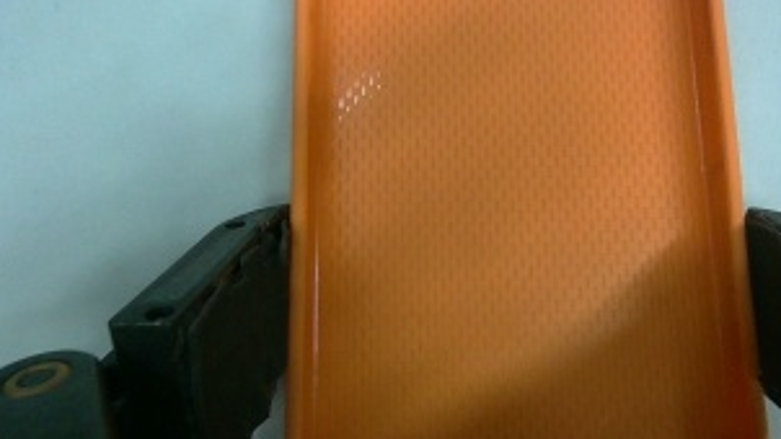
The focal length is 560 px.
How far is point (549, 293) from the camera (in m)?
0.09
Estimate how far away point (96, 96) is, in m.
0.11
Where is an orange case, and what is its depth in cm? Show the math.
Position in the image: (526, 393)
Edge pixels: (293, 222), (740, 222)
Span in pixels = 740 - 293 = 447 px
True span ≈ 7.0 cm
Distance from the camera = focal length × true span / span in pixels = 560 × 7.0 / 447 = 8.8 cm
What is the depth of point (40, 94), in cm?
10.6
